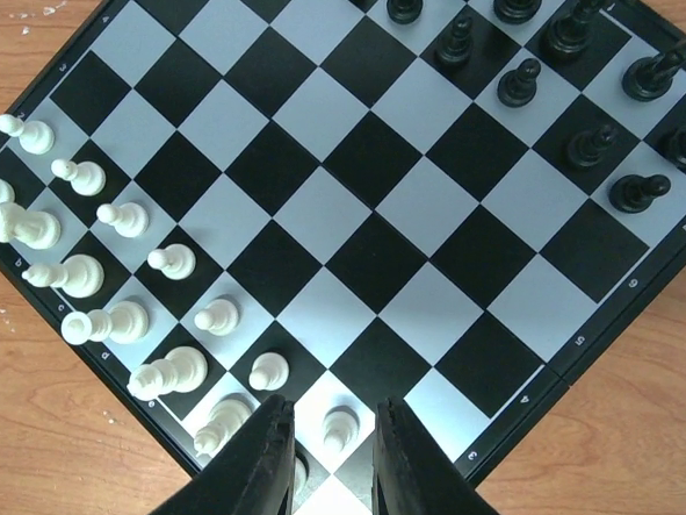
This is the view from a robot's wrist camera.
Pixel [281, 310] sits 19.9 centimeters from the camera.
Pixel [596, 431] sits 19.9 centimeters from the camera.
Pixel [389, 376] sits 19.3 centimeters from the camera.
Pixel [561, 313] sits 18.8 centimeters from the camera.
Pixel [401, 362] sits 19.3 centimeters from the camera.
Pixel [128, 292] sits 20.6 centimeters from the camera.
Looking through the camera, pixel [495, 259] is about 19.2 centimeters away.
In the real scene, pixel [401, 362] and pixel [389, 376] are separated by 0.8 centimeters, point to point.
